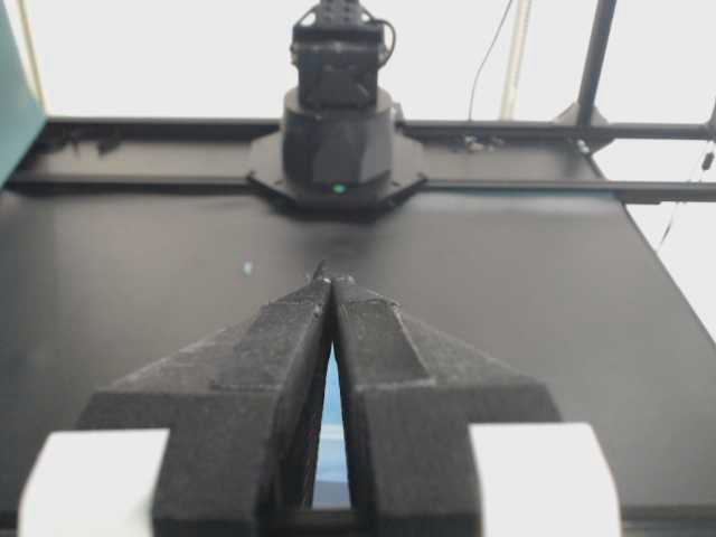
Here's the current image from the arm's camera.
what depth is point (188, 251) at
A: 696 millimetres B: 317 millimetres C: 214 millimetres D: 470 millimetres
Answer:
A
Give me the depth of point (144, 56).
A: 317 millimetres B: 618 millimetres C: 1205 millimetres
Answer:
C
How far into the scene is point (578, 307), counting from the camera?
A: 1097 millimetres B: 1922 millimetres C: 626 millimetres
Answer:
C
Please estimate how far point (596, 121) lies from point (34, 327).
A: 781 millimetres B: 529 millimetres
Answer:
A
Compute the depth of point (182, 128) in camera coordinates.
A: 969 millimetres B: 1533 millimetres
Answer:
A
